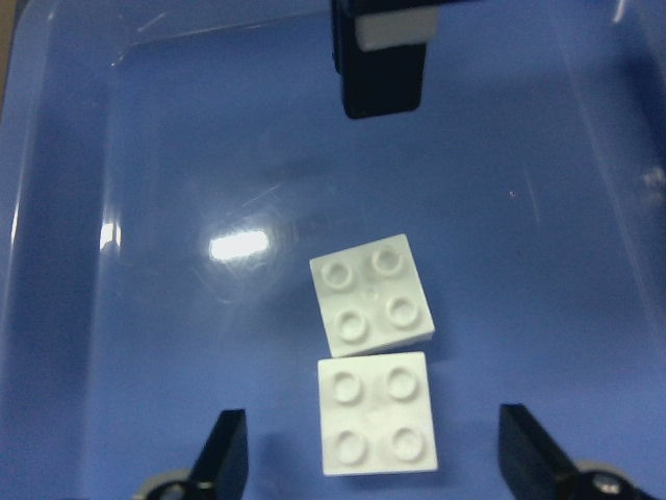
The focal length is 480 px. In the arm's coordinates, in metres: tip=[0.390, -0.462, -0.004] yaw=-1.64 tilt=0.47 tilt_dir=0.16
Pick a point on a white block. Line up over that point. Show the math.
White block: at (378, 431)
Going straight down, the gripper lands at: (370, 424)
Error right in the picture ≈ 0.003 m
Error up in the picture ≈ -0.002 m
Picture right, in the arm's axes = (cos(yaw), sin(yaw)) = (cos(-1.64), sin(-1.64)) = (-0.069, -0.998)
Picture up, in the arm's axes = (-sin(yaw), cos(yaw)) = (0.998, -0.069)
Move = error right × picture right + error up × picture up = 0.003 × (-0.069, -0.998) + (-0.002) × (0.998, -0.069) = (-0.002, -0.003) m
New position = tip + move = (0.390, -0.462) + (-0.002, -0.003) = (0.388, -0.465) m
Length of the move = √((-0.002)² + (-0.003)²) = 0.004 m
Already lined up (within 0.02 m)? 0.004 < 0.02, so yes
